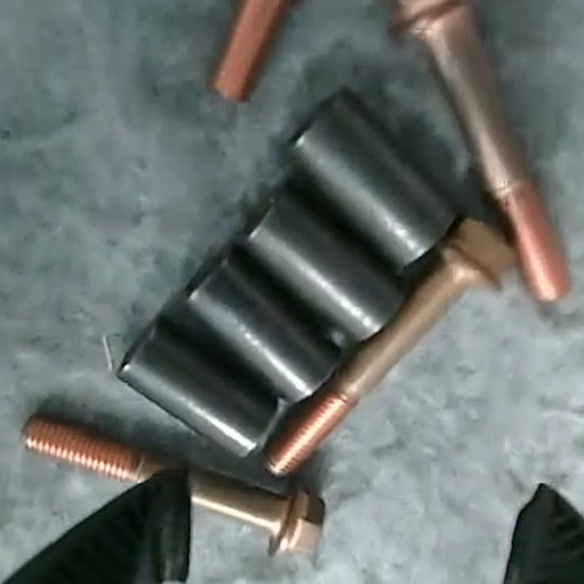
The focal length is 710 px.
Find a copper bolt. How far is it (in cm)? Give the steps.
Location: (474, 258)
Opposite edges: (287, 472), (496, 235)
Span in pixels = sqrt((496 - 287)^2 + (472 - 235)^2) = 316 px
Physical span: about 7.3 cm
Distance = focal length * physical span / span in pixels = 710 * 7.3 / 316 = 16.4 cm
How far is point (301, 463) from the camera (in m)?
0.175
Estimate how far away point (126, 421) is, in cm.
17.3
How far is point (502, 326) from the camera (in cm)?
16.7
